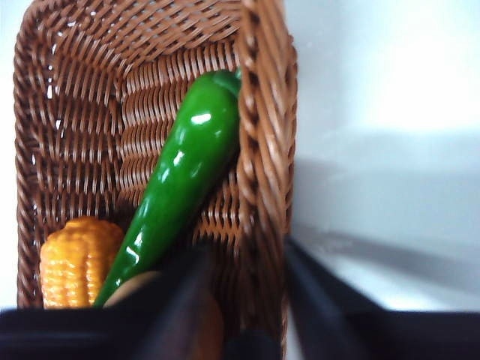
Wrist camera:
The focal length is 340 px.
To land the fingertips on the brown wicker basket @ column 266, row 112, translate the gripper 0.3 inches to the right, 2.1 inches up and 0.2 inches back.
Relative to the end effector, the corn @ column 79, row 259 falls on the left.
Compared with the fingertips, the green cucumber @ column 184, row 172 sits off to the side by 1.1 inches to the left.
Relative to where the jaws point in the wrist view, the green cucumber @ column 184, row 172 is 0.7 inches up.
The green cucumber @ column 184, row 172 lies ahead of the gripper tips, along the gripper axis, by 1.4 inches.
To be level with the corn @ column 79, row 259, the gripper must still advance 2.0 inches.
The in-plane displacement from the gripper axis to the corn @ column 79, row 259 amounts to 3.8 inches to the left and 1.6 inches down.
